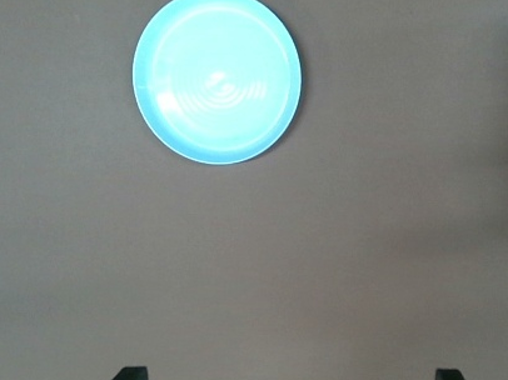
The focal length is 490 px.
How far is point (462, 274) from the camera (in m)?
0.58
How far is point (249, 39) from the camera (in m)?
0.53
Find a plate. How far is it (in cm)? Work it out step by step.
Pixel: (215, 75)
Opposite edges: (133, 76), (300, 76)
Span in the image = 300 - 133 = 167 px
Physical span: about 18.5 cm
Depth = focal length * physical span / span in the image = 490 * 18.5 / 167 = 54.3 cm
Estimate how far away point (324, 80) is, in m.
0.54
